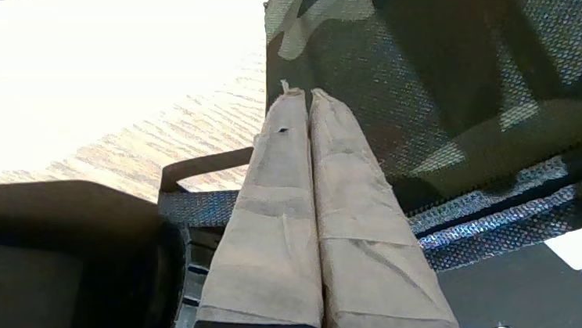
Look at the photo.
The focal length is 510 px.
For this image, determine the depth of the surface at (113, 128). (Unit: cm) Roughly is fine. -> About 37 cm.
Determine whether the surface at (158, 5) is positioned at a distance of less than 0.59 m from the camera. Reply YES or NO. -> YES.
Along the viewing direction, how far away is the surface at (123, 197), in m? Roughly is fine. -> About 0.44 m.
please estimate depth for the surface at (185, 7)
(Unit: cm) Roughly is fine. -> About 29 cm.
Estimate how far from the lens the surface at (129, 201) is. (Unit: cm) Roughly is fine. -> About 45 cm.
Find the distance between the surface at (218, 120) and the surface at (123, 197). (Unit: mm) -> About 136 mm.
